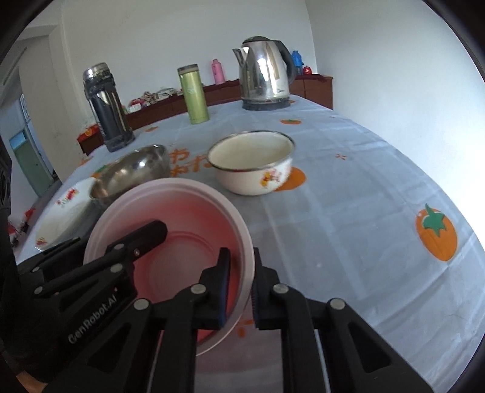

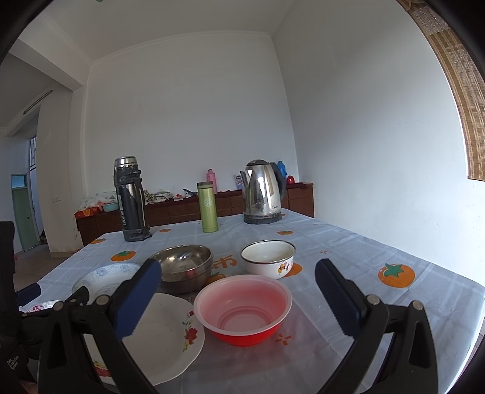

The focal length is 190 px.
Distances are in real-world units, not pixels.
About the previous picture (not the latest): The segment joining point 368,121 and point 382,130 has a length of 9 in.
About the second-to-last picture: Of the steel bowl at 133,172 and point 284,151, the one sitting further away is the steel bowl at 133,172.
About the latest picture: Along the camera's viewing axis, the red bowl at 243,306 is 9 in out.
